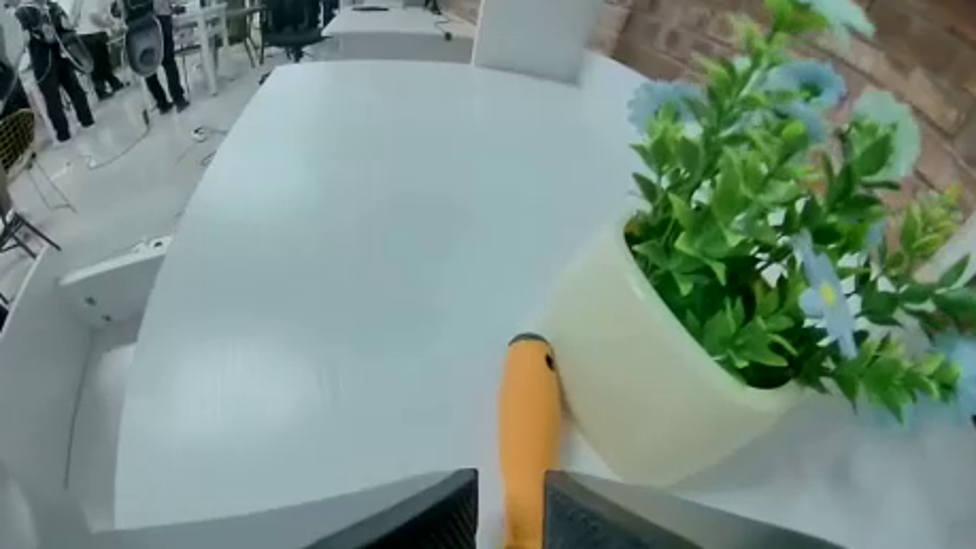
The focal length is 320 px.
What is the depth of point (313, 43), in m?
2.110
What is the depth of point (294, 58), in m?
2.098
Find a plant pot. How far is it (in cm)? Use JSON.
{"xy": [660, 371], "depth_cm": 10.5}
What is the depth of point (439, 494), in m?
0.086
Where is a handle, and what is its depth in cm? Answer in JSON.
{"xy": [526, 435], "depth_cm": 13.2}
